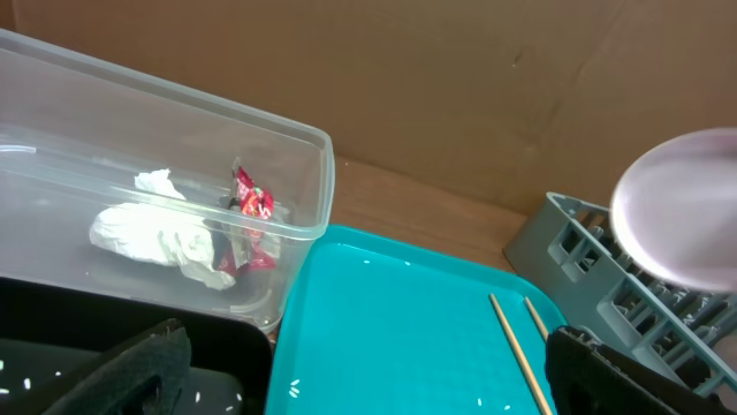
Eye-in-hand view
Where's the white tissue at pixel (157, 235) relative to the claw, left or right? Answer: left
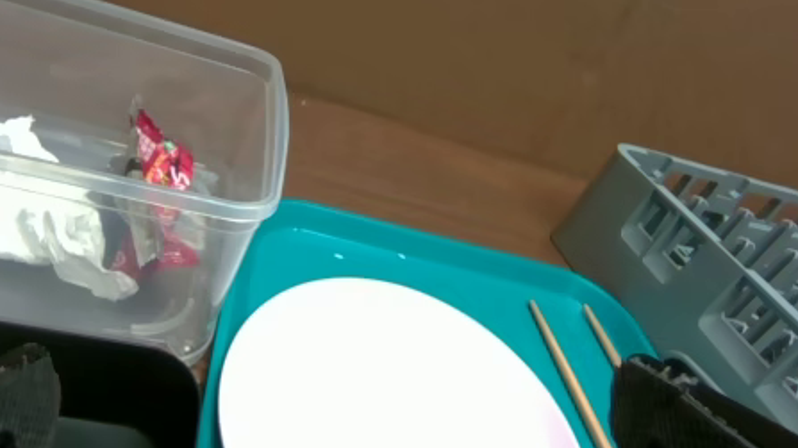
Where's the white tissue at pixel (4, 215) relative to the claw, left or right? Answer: left
